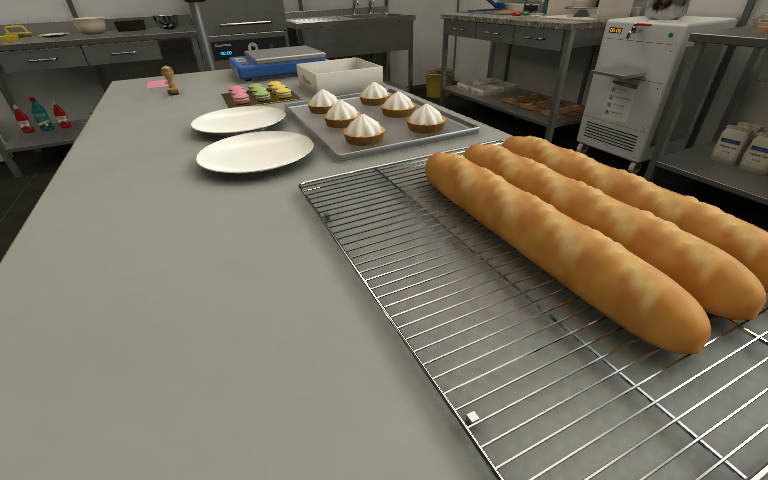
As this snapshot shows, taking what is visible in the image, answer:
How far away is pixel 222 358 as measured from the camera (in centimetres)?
31.6

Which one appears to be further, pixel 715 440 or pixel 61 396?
pixel 61 396

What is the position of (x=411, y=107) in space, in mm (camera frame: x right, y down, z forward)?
(62, -298, 856)

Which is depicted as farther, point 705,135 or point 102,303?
point 705,135

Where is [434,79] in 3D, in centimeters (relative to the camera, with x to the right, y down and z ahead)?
(59.2, -188.2, 446.7)

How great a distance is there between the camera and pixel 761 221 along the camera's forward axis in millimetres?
2106

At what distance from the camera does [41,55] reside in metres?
2.680

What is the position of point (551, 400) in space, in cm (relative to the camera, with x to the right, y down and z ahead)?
(12.1, 11.6, 27.5)

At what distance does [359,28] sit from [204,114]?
10.467ft

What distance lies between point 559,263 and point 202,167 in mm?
586

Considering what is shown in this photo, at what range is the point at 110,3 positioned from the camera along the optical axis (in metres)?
3.217

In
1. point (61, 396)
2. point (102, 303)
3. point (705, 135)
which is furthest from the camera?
point (705, 135)

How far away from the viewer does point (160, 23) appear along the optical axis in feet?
10.227

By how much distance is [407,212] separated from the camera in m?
0.484

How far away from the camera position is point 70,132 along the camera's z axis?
315.4cm

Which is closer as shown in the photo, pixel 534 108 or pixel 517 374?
pixel 517 374

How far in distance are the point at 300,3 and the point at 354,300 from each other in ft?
14.034

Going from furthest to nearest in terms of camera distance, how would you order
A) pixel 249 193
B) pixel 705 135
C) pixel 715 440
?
pixel 705 135, pixel 249 193, pixel 715 440

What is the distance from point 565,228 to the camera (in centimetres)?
36.1

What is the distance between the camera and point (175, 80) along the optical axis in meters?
1.323

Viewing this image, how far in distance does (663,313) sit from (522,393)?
0.398 ft

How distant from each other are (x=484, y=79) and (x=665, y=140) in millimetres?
2271

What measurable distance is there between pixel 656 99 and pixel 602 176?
2.505 metres
